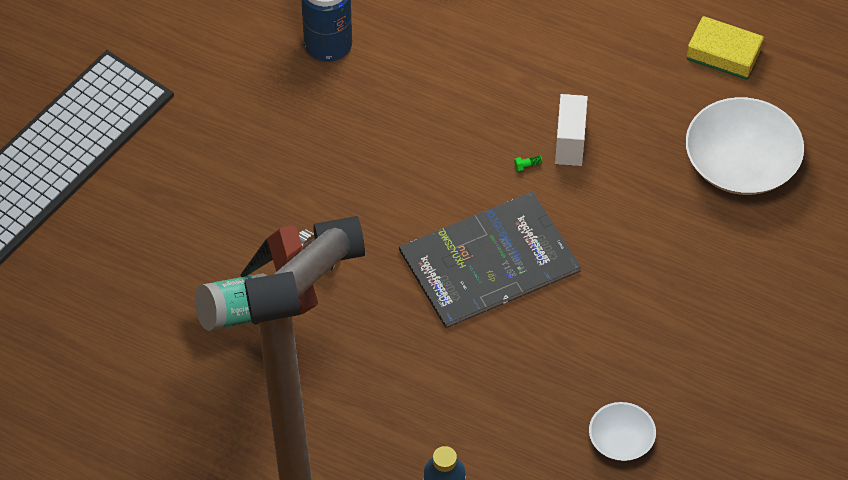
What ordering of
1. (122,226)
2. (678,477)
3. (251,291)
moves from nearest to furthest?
(251,291) < (678,477) < (122,226)

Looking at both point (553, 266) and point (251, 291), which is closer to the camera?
point (251, 291)

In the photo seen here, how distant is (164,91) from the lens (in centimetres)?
374.6

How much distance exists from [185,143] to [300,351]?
1.296 ft

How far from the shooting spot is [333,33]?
3.736 meters

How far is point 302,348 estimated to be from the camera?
3516 mm

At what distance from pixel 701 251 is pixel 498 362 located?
1.123 feet

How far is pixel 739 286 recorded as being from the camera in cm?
357.4

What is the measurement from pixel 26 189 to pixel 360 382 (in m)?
0.571

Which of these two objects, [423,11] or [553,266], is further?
[423,11]

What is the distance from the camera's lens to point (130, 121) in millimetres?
3712

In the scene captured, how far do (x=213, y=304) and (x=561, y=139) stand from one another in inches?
22.70

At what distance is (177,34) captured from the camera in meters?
3.824

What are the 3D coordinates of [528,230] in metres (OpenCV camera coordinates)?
(0.148, -0.013, 3.613)

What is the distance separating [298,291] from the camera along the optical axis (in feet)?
9.857

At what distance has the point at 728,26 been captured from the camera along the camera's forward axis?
3.791 metres

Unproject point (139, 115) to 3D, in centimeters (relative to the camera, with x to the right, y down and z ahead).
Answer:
(-41.4, -18.1, 372.2)

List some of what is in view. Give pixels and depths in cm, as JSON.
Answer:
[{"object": "bowl", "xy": [744, 145], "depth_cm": 370.6}, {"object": "sponge", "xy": [725, 48], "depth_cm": 376.7}]
